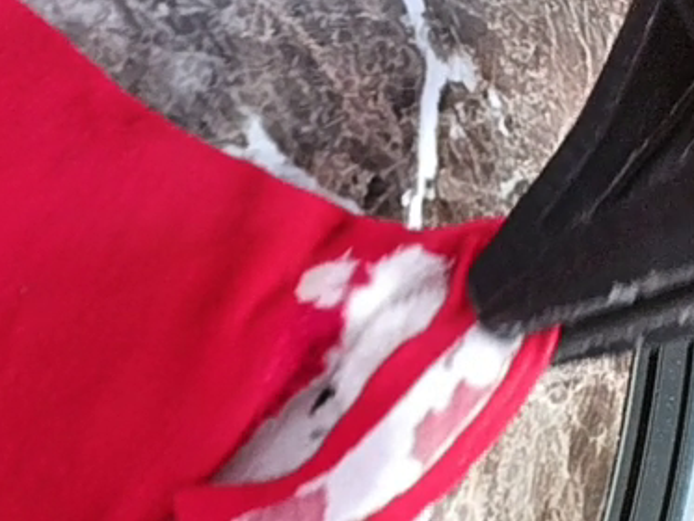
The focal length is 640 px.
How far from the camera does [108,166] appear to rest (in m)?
0.095

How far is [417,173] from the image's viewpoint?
139 mm

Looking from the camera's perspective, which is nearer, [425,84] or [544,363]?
[544,363]

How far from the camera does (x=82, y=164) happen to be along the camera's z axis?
0.092 meters

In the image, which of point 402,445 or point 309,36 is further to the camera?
point 309,36

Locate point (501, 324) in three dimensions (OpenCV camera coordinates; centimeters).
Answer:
(2.2, 0.9, 8.9)

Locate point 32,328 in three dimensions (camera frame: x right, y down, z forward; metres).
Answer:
(-0.046, 0.010, 0.085)

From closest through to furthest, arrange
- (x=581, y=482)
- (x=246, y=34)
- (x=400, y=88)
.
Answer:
(x=246, y=34), (x=400, y=88), (x=581, y=482)

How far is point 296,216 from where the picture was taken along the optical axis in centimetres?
11.3

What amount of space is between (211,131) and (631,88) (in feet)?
0.235

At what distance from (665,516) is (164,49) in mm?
214

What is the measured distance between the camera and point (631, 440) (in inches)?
7.20

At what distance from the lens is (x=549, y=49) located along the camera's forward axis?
179 mm

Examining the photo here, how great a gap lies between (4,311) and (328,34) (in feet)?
0.282

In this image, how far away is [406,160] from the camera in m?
0.138

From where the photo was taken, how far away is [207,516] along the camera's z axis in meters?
0.084

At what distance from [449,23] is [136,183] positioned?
0.311 feet

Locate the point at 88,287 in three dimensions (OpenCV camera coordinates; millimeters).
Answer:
(-39, 4, 91)

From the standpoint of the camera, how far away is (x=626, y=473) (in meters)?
0.180

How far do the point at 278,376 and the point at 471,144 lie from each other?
0.080m

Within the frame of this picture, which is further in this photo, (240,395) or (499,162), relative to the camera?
(499,162)

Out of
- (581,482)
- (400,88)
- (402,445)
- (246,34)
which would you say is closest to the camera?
(402,445)

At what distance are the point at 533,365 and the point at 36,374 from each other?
72 millimetres
